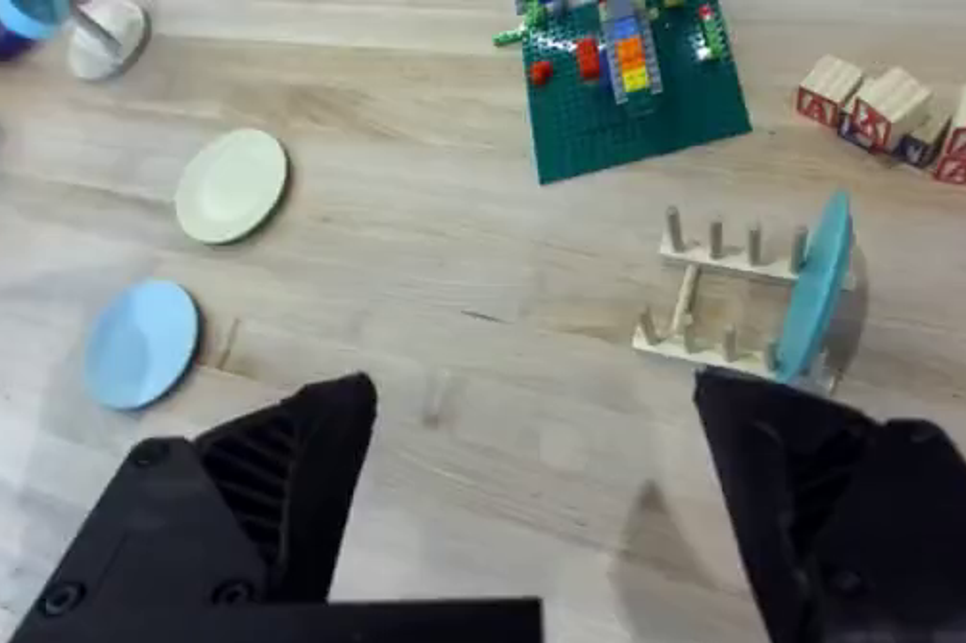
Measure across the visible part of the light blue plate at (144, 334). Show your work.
Physical span ≈ 11.6 cm
Edges: (111, 406), (173, 282)
Span in the image = √((173 - 111)² + (406 - 282)²) = 139 px
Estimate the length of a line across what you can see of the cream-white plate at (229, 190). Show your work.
Physical span ≈ 11.5 cm
Edges: (186, 232), (277, 141)
Span in the image = √((277 - 186)² + (232 - 141)²) = 129 px
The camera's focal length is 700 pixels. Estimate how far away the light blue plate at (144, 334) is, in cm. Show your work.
Depth = focal length · physical span / span in the image = 700 · 11.6 / 139 = 58.4 cm
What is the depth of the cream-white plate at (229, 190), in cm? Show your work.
Depth = focal length · physical span / span in the image = 700 · 11.5 / 129 = 62.4 cm
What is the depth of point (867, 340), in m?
0.44
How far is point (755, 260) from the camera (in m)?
0.45
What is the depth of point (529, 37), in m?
0.59
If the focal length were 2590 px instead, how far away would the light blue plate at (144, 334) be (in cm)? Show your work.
Depth = focal length · physical span / span in the image = 2590 · 11.6 / 139 = 216.1 cm
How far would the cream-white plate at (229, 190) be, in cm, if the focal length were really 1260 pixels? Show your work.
Depth = focal length · physical span / span in the image = 1260 · 11.5 / 129 = 112.3 cm
